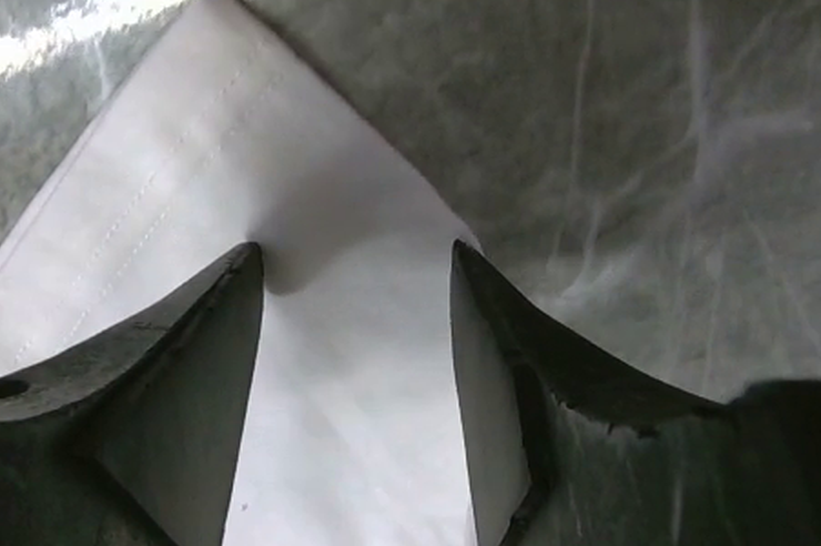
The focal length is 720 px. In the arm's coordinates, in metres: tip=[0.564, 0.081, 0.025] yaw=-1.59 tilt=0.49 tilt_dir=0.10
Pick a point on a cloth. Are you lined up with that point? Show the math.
Cloth: pixel (224, 148)
Going straight down, the gripper lands at: (355, 248)
Offset right in the image ≈ -0.026 m
Offset up in the image ≈ 0.023 m
Image right, in the arm's axes = (cos(yaw), sin(yaw)) = (cos(-1.59), sin(-1.59)) = (-0.019, -1.000)
Image up, in the arm's axes = (-sin(yaw), cos(yaw)) = (1.000, -0.019)
Move = offset right × image right + offset up × image up = -0.026 × (-0.019, -1.000) + 0.023 × (1.000, -0.019) = (0.023, 0.026) m
Target = tip + move = (0.564, 0.081) + (0.023, 0.026) = (0.587, 0.107) m
Length of the move = √(0.023² + 0.026²) = 0.035 m
Lined up (within 0.02 m)? 0.035 ≥ 0.02, so no
